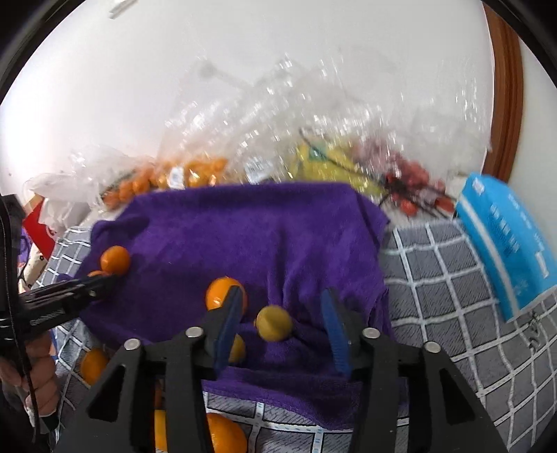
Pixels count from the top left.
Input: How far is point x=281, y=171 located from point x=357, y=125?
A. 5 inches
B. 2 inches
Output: A
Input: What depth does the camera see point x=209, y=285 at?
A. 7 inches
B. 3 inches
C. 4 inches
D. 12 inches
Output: A
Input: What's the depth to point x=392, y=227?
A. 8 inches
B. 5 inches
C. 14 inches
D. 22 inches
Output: A
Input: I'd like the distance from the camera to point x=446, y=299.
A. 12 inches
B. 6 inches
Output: B
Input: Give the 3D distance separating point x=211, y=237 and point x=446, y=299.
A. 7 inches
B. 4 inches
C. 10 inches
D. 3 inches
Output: C
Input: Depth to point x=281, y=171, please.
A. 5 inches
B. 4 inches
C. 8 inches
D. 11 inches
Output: D
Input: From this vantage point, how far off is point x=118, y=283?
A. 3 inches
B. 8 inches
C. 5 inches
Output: B
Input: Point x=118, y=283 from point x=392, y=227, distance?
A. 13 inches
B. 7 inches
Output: A
